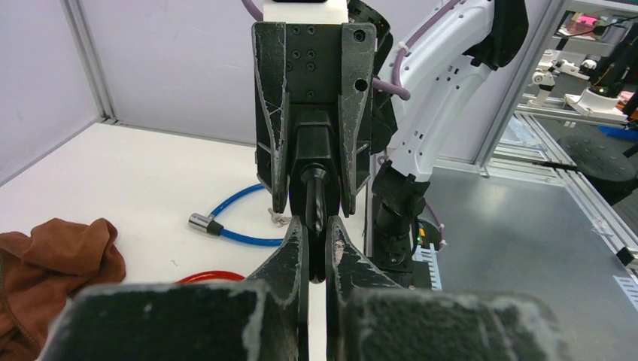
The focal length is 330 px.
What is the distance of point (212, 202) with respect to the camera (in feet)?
2.114

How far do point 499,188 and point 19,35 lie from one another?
1.084 meters

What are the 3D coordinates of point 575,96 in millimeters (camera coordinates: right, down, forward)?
(946, -320, 1209)

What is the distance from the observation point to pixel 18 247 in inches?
16.44

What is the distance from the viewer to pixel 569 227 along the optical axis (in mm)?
701

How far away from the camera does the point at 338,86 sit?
0.214 metres

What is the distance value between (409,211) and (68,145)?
76.8cm

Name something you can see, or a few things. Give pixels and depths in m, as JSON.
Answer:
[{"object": "dark key", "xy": [315, 197], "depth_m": 0.136}]

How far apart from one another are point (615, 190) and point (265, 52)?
1.447 metres

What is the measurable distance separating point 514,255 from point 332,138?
0.602 meters

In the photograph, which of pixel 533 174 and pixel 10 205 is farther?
pixel 533 174

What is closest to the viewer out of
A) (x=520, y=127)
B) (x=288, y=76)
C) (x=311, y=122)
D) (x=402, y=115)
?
(x=311, y=122)

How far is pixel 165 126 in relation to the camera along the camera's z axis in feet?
2.980

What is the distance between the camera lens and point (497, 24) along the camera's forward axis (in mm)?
394

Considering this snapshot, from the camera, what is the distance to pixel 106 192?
0.636 meters

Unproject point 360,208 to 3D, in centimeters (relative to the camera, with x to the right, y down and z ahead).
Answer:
(7.5, 5.6, 68.1)

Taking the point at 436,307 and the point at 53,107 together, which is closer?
the point at 436,307

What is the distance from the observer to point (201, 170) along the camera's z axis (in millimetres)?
717
